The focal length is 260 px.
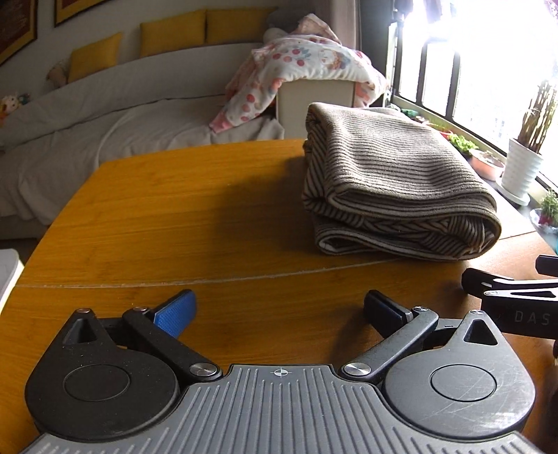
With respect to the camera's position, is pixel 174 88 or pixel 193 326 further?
pixel 174 88

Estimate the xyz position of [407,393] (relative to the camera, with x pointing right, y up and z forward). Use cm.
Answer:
(3.0, -3.8, 4.8)

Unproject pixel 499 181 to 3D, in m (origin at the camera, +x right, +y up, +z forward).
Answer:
(1.621, 0.370, 1.384)

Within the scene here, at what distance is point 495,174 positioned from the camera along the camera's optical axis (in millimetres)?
1480

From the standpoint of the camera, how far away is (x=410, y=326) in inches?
3.29

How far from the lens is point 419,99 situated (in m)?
2.788

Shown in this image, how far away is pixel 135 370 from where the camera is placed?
2.15 inches

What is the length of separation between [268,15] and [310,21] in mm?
578

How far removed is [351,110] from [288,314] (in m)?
0.201

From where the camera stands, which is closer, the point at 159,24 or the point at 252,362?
the point at 252,362

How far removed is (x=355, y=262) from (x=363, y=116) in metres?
0.144

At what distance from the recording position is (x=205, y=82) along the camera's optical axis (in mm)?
1155

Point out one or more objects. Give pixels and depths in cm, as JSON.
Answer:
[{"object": "floral blanket", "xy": [307, 66], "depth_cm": 59.7}, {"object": "grey sofa", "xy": [87, 139], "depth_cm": 76.6}, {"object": "orange wooden table", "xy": [181, 209], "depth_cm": 23.8}]

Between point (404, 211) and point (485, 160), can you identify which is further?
point (485, 160)

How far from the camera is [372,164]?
0.176 metres

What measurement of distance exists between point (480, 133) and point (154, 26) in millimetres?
2860

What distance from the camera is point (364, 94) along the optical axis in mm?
702

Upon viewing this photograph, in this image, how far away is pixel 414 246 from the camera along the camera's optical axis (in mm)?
183
